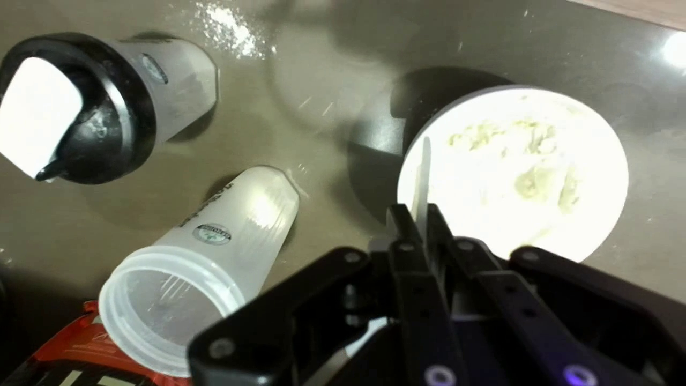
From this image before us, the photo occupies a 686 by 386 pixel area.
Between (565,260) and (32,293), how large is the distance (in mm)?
664

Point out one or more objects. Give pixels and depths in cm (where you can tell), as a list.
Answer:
- black-lidded shaker (109, 110): 23.2 cm
- open clear cup (230, 236)

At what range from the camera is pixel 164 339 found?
0.282 meters

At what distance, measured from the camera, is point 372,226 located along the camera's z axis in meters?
0.407

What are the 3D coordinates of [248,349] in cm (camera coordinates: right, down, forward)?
(-2.1, 3.4, 8.5)

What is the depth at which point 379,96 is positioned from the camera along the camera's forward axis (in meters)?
0.350

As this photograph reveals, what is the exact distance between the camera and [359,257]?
0.396 feet

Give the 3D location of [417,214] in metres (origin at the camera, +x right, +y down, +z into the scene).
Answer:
(0.031, 0.009, 0.168)

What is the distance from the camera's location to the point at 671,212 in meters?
0.354

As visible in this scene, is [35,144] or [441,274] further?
[35,144]

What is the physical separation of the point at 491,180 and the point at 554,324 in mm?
244

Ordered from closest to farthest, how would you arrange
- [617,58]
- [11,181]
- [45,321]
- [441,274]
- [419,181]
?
[441,274]
[419,181]
[617,58]
[11,181]
[45,321]

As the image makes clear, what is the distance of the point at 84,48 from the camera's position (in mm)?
227

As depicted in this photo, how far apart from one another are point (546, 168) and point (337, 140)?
0.589ft

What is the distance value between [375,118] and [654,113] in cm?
22.7

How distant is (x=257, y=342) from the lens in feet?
0.285

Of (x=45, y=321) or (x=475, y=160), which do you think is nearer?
(x=475, y=160)

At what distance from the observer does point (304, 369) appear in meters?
0.099
